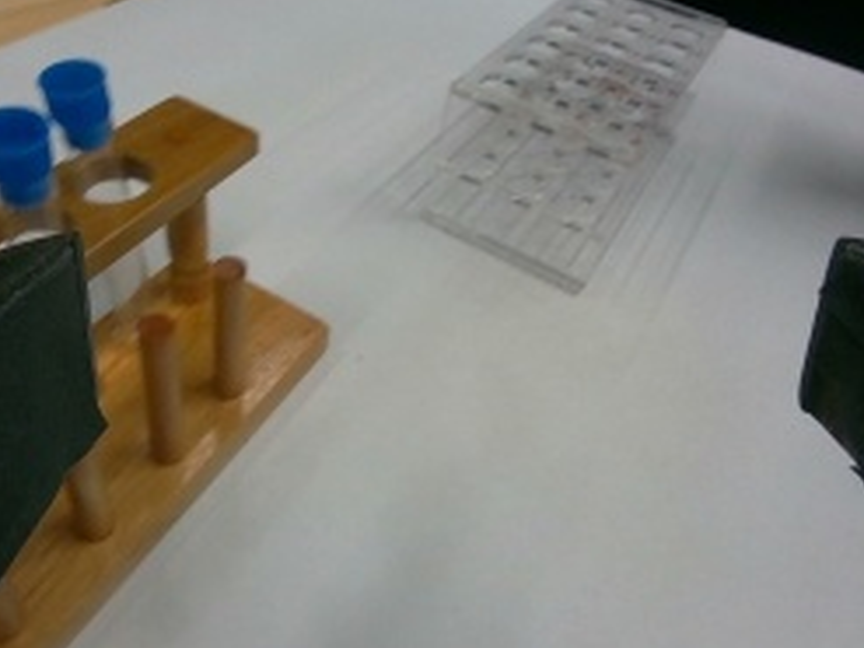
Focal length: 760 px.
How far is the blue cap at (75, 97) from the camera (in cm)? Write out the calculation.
True size ≈ 2.2 cm
Edges: (68, 59), (86, 149)
Size in pixels = √((86 − 68)² + (149 − 59)²) = 92 px
Distance from the camera = focal length × true size ÷ size in pixels = 760 × 2.2 ÷ 92 = 18.2 cm
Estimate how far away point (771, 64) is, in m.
0.518
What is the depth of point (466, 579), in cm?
22.9
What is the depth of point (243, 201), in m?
0.348
